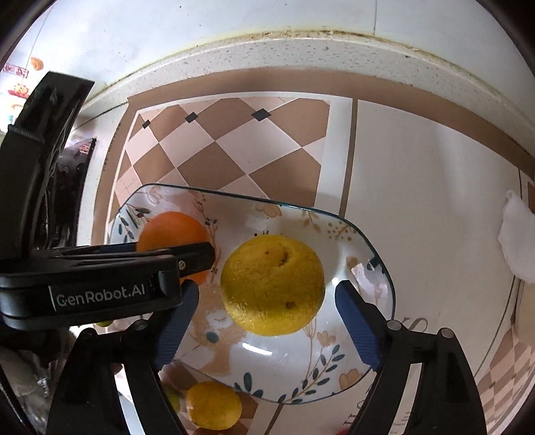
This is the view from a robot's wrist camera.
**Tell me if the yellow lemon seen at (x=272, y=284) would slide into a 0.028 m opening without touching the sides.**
No

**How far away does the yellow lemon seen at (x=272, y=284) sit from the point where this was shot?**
0.094 m.

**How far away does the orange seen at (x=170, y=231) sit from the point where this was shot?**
Its depth is about 0.130 m.

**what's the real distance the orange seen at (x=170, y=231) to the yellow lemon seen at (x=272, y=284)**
It's about 0.081 m.

